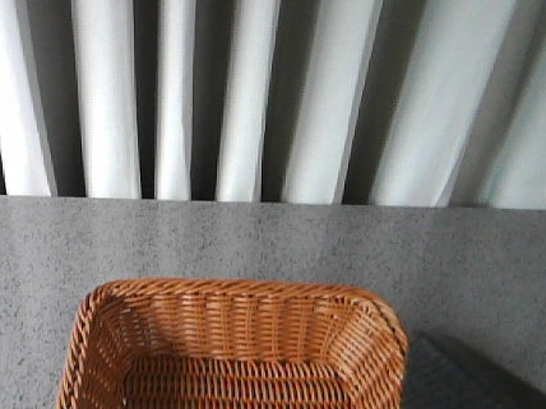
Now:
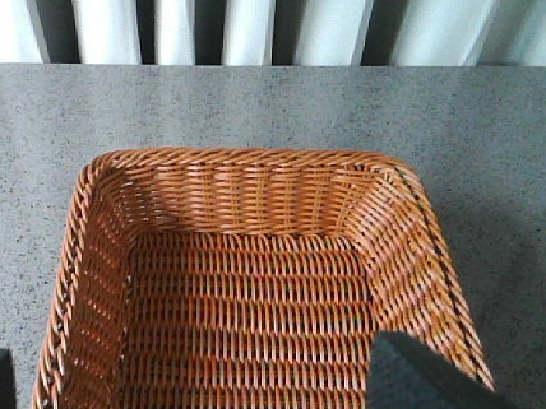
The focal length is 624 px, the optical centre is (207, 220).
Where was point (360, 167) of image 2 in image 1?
[341, 300]
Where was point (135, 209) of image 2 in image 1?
[132, 335]
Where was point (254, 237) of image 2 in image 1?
[243, 363]
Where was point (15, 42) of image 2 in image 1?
[27, 177]
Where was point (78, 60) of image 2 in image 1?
[84, 194]
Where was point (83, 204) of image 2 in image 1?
[84, 330]
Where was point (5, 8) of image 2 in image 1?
[22, 148]
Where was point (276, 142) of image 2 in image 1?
[264, 272]
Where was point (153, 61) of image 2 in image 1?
[152, 196]
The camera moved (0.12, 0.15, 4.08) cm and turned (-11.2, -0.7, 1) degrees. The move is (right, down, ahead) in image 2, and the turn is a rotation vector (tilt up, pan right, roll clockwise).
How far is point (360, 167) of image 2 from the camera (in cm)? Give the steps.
Same point in image 1: (341, 300)
Lens distortion: small
With the camera's turn undone = (341, 300) rotated by (11.2, 0.7, -1) degrees = (349, 175)
Shift in x = 349 − 360 = -11 px
Pixels from centre = 349 − 207 = 142 px
Depth = (focal length × move right − pixels from centre × move ahead) ÷ shift = (624 × 0.12 − 142 × 4.08) ÷ (-11) = (74.88 − 579.36) ÷ (-11) = -504.48 ÷ (-11) = 45.9 cm
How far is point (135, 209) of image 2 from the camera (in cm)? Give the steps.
Same point in image 1: (132, 335)
Lens distortion: small
With the camera's turn undone = (132, 335) rotated by (11.2, 0.7, -1) degrees = (142, 213)
Shift in x = 142 − 135 = 7 px, too small to triangulate
Depth by eye ≈ 47.1 cm
